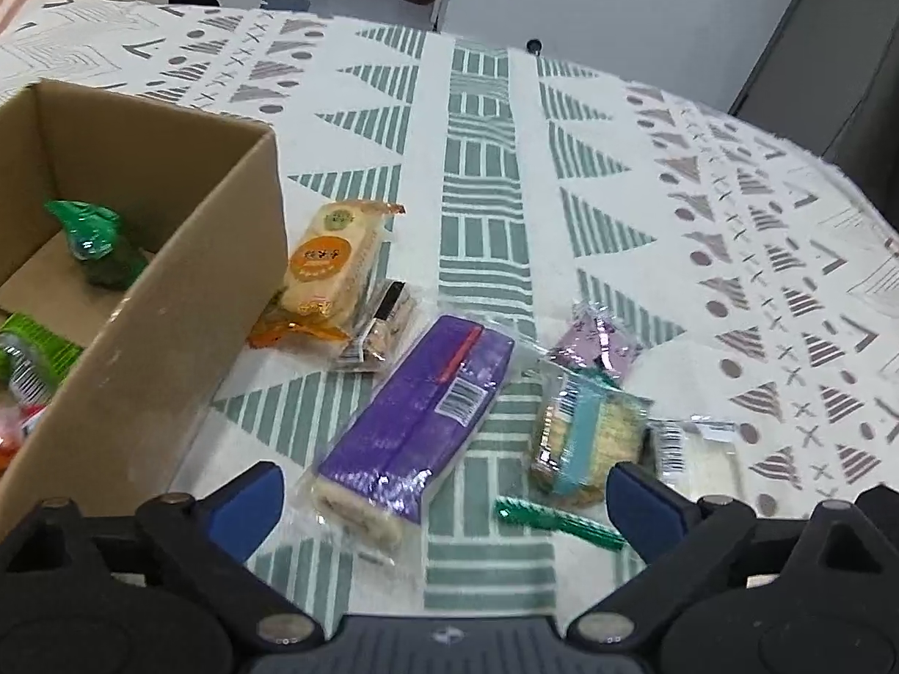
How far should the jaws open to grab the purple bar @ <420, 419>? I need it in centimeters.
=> 4.2 cm
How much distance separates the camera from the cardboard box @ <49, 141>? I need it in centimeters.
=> 21.9 cm
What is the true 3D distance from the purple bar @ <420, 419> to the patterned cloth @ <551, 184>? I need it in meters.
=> 0.233 m
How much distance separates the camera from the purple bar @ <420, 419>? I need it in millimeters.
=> 223 mm
